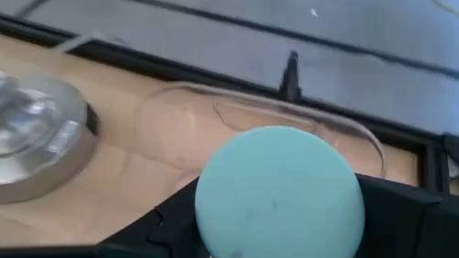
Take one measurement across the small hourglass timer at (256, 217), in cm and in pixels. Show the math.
True size ≈ 4.4 cm
Endpoints: (202, 236), (358, 184)
Apparent size = √((358 − 202)² + (236 − 184)²) = 164 px
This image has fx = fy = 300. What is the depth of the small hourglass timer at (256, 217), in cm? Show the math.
Depth = focal length × true size ÷ apparent size = 300 × 4.4 ÷ 164 = 8.0 cm
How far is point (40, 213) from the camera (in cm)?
26.2
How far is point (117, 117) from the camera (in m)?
0.325
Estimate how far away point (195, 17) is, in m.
1.663
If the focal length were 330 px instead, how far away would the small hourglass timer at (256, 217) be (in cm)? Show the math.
Depth = focal length × true size ÷ apparent size = 330 × 4.4 ÷ 164 = 8.9 cm
